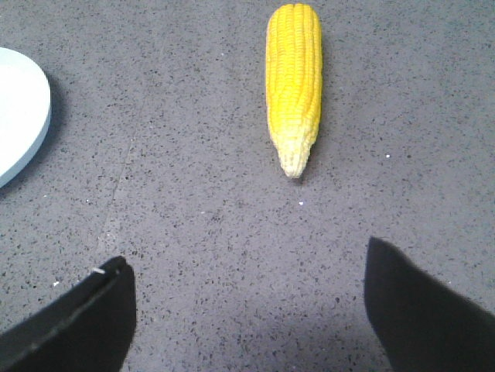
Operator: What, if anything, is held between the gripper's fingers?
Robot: The gripper isn't holding anything.
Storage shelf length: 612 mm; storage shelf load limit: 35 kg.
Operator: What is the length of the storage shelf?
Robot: The storage shelf is 612 mm long.
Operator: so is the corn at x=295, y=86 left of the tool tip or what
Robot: nope
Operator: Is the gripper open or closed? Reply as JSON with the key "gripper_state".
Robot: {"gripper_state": "open"}
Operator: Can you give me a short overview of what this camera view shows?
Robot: The view looks down on a dark grey speckled surface with a yellow ear of corn, probably a toy, lying near the top. Part of a pale, round, plate-like object shows at the left edge. Two dark, blurry gripper fingers come in from the bottom corners.
